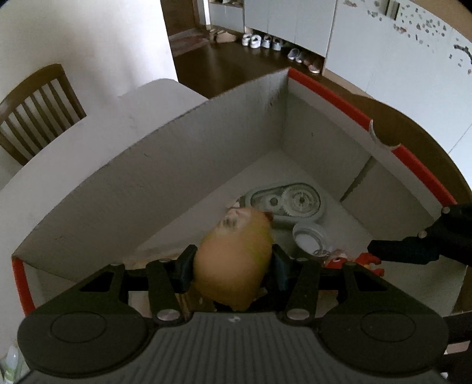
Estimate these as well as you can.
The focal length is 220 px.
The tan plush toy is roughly four centimetres across.
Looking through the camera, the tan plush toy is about twelve centimetres away.
